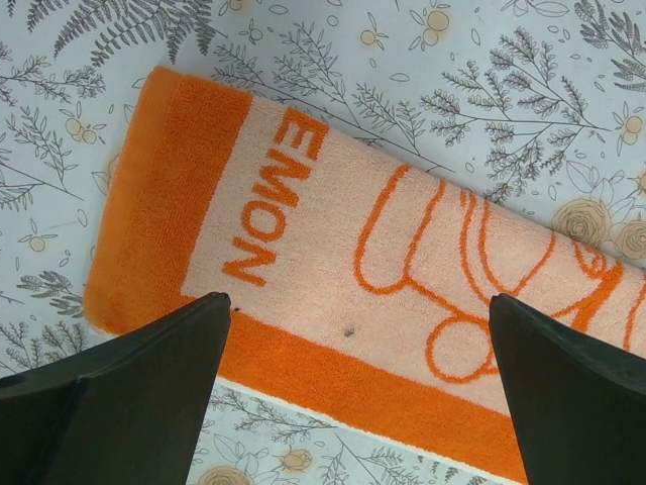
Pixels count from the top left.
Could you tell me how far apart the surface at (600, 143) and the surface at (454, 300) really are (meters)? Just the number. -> 0.135
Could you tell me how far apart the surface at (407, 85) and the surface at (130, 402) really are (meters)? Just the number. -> 0.228
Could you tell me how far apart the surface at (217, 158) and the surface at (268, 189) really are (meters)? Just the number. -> 0.034
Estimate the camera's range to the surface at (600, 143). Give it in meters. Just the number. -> 0.257
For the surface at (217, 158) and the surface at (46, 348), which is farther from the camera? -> surface at (46, 348)
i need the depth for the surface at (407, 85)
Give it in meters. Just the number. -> 0.258
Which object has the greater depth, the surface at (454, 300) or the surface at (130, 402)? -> surface at (454, 300)
